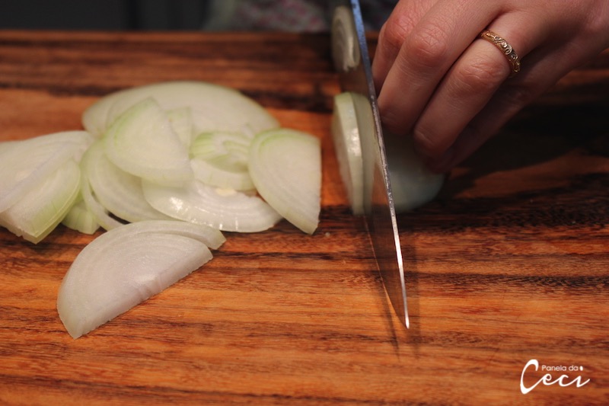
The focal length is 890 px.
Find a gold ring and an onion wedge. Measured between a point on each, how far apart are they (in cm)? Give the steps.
Gold ring: at (503, 49), depth ~ 31.7 cm
Onion wedge: at (129, 270), depth ~ 31.9 cm
Gap in the image plane ~ 15.6 cm
Depth gap = 31.9 - 31.7 = 0.2 cm
Total distance = sqrt(gap in the image plane**2 + depth gap**2) = sqrt(15.6**2 + 0.2**2) = 15.6 cm
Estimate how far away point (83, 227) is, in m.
0.346
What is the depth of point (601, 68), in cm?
44.4
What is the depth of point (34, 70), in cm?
44.4
